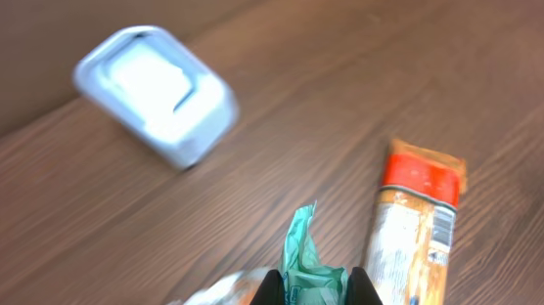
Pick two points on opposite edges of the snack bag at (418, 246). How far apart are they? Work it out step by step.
Actual size ~ 8.1 cm
Endpoints: (371, 238), (449, 252)
Size in pixels = sqrt((449 - 371)**2 + (252 - 238)**2) = 79 px
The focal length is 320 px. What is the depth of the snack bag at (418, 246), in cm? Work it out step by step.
Distance from the camera = focal length * actual size / size in pixels = 320 * 8.1 / 79 = 32.8 cm
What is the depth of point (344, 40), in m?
0.451
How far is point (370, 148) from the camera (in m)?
0.389
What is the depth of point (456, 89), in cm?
43.0
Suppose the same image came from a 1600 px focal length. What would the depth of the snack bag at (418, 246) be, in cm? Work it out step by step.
Distance from the camera = focal length * actual size / size in pixels = 1600 * 8.1 / 79 = 164.1 cm
